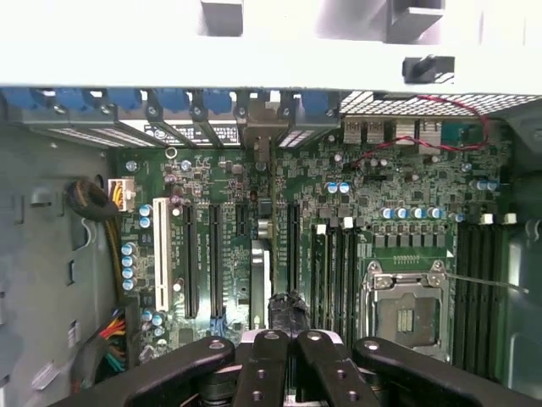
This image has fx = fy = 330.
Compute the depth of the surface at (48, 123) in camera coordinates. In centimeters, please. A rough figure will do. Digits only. 15
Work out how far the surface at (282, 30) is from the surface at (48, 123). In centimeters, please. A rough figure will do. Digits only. 20
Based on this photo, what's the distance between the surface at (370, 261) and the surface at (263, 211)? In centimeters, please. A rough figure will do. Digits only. 10
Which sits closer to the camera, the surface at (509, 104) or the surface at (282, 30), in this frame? surface at (509, 104)
